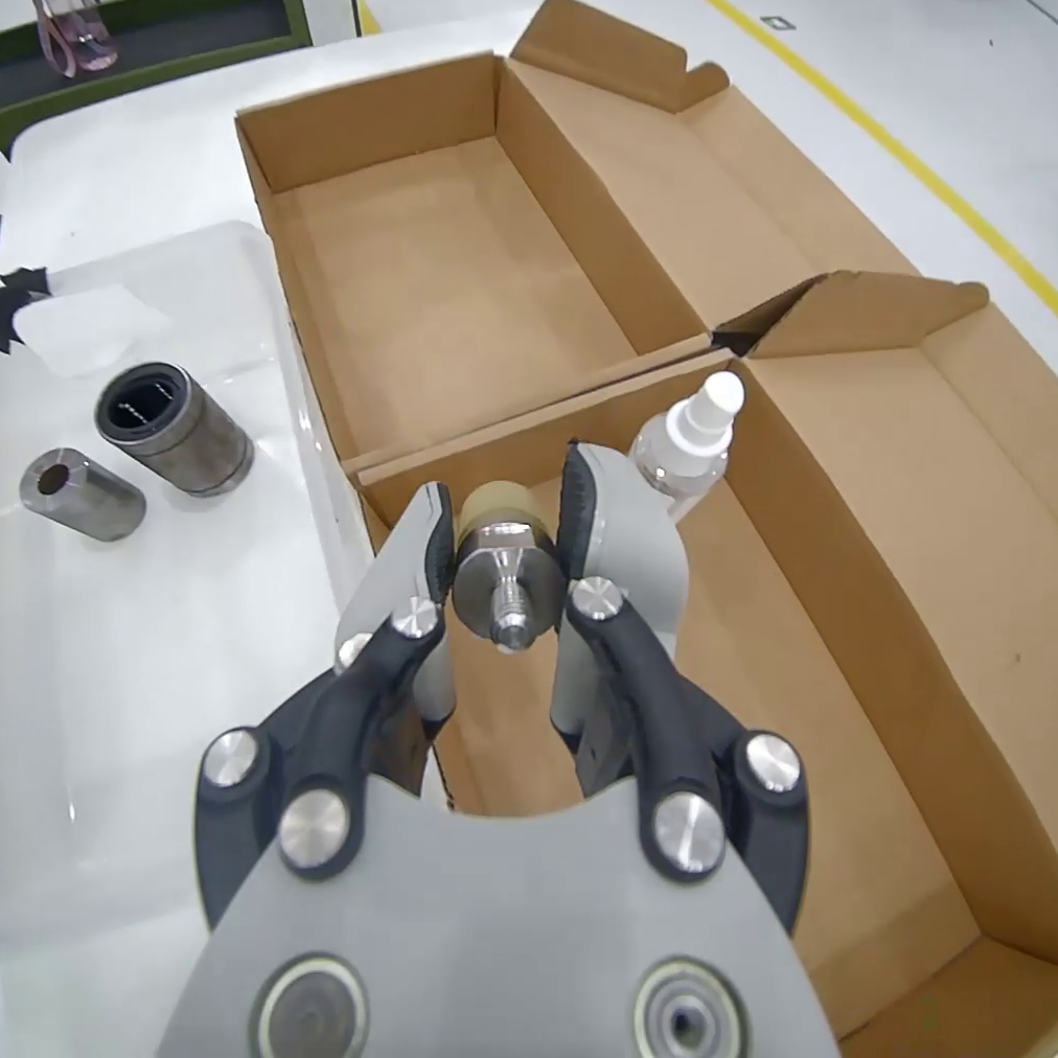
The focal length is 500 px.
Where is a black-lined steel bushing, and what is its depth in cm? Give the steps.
Position in the image: (171, 429)
Endpoints: (149, 470), (203, 390)
Apparent size = sqrt((203 - 149)^2 + (470 - 390)^2) = 97 px
Actual size ≈ 5.1 cm
Depth = focal length * actual size / apparent size = 500 * 5.1 / 97 = 26.3 cm
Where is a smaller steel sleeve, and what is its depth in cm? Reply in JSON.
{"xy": [78, 493], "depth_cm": 25.6}
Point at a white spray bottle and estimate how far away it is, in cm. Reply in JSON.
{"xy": [692, 438], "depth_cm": 18.7}
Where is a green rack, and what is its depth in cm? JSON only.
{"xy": [186, 12], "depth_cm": 86.1}
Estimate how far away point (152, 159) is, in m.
0.44
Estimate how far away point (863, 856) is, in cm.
23.2
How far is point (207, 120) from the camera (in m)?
0.46
